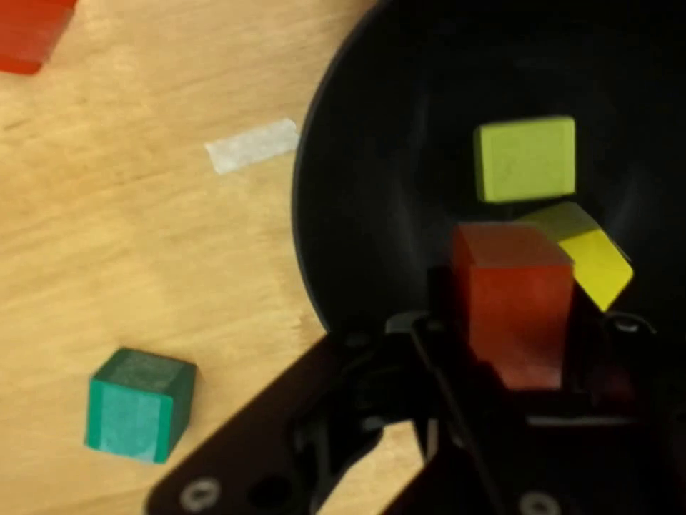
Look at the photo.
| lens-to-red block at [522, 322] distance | 5.4 inches |
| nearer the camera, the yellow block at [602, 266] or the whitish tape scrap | the yellow block |
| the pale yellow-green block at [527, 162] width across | 1.4 inches |
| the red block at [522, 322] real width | 1.2 inches |
